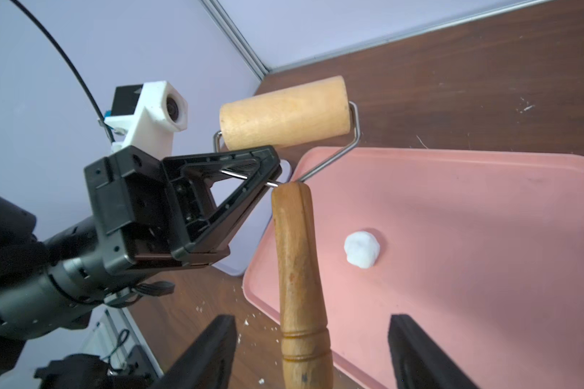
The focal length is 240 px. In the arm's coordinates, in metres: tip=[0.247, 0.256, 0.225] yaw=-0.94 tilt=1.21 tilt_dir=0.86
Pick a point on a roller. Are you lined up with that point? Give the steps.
Roller: at (300, 114)
Spot straight below the gripper: (413, 375)
Gap right in the picture ≈ 0.004 m
Gap up in the picture ≈ 0.121 m
Picture right, in the arm's axes = (cos(yaw), sin(yaw)) = (cos(-0.94), sin(-0.94)) = (0.590, -0.808)
Picture up, in the arm's axes = (-sin(yaw), cos(yaw)) = (0.808, 0.590)
Move = gap right · picture right + gap up · picture up = 0.004 · (0.590, -0.808) + 0.121 · (0.808, 0.590) = (0.100, 0.068) m
Goal = tip + move = (0.247, 0.256) + (0.100, 0.068) = (0.347, 0.324) m
Length of the move = √(0.100² + 0.068²) = 0.121 m
Lined up (within 0.02 m)? 0.121 ≥ 0.02, so no
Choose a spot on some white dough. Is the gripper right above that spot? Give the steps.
White dough: at (362, 248)
Spot straight below the gripper: (413, 375)
Gap right in the picture ≈ -0.022 m
Gap up in the picture ≈ 0.121 m
Picture right, in the arm's axes = (cos(yaw), sin(yaw)) = (cos(-0.94), sin(-0.94)) = (0.590, -0.808)
Picture up, in the arm's axes = (-sin(yaw), cos(yaw)) = (0.808, 0.590)
Move = gap right · picture right + gap up · picture up = -0.022 · (0.590, -0.808) + 0.121 · (0.808, 0.590) = (0.085, 0.089) m
Goal = tip + move = (0.247, 0.256) + (0.085, 0.089) = (0.332, 0.345) m
Length of the move = √(0.085² + 0.089²) = 0.123 m
Lined up (within 0.02 m)? 0.123 ≥ 0.02, so no
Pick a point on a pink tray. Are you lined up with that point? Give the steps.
Pink tray: at (496, 230)
Spot straight below the gripper: (413, 375)
Gap right in the picture ≈ 0.118 m
Gap up in the picture ≈ 0.116 m
Picture right, in the arm's axes = (cos(yaw), sin(yaw)) = (cos(-0.94), sin(-0.94)) = (0.590, -0.808)
Picture up, in the arm's axes = (-sin(yaw), cos(yaw)) = (0.808, 0.590)
Move = gap right · picture right + gap up · picture up = 0.118 · (0.590, -0.808) + 0.116 · (0.808, 0.590) = (0.163, -0.027) m
Goal = tip + move = (0.247, 0.256) + (0.163, -0.027) = (0.410, 0.229) m
Length of the move = √(0.163² + (-0.027)²) = 0.165 m
Lined up (within 0.02 m)? 0.165 ≥ 0.02, so no
